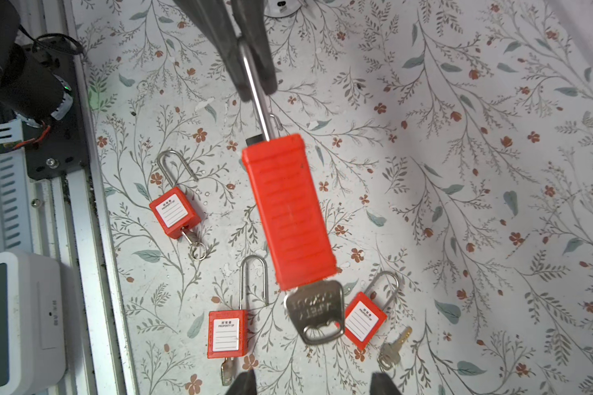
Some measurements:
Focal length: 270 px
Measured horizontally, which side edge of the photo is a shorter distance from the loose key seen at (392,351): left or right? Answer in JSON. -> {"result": "right"}
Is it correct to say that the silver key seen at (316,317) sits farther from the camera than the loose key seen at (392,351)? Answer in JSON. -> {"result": "no"}
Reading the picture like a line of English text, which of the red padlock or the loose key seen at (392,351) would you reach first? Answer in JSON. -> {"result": "the red padlock"}
